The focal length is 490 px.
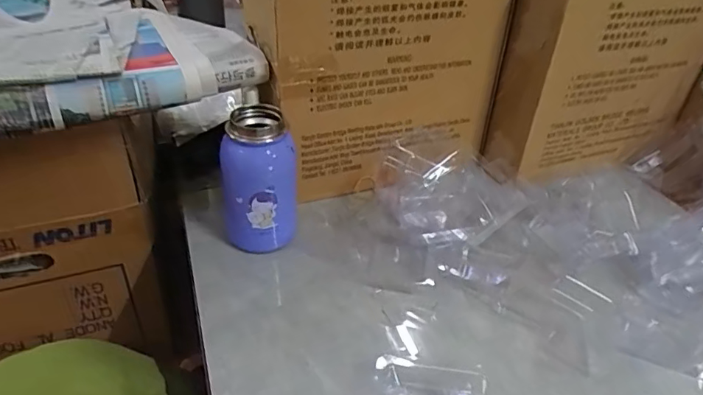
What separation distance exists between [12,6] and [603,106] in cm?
85.5

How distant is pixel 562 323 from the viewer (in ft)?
1.531

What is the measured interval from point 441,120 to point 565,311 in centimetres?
26.9

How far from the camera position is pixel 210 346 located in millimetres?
420

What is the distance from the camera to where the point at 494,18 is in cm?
56.7

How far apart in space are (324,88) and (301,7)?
94 millimetres

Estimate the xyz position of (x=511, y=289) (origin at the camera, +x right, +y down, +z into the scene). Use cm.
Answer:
(16.2, 9.4, 50.0)

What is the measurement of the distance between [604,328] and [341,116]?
0.343 m

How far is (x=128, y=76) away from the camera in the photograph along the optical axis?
451mm

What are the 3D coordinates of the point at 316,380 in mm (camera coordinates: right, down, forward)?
(-28, 148, 399)

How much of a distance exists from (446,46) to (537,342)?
1.085 ft

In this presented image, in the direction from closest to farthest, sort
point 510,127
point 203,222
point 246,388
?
point 246,388 → point 203,222 → point 510,127

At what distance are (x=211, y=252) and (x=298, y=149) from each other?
148mm

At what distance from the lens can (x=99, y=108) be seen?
437 millimetres

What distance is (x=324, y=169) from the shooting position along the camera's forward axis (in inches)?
23.26

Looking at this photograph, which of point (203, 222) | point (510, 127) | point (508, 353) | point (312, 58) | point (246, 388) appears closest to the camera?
point (246, 388)

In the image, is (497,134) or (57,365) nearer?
(57,365)

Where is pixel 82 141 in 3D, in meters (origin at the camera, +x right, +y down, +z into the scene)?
(-0.291, -0.060, 0.533)

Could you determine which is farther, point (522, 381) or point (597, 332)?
point (597, 332)

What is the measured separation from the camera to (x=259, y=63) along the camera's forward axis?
0.514 m

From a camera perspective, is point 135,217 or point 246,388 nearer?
point 246,388

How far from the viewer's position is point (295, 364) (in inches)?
16.12

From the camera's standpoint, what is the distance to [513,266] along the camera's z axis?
1.697 feet
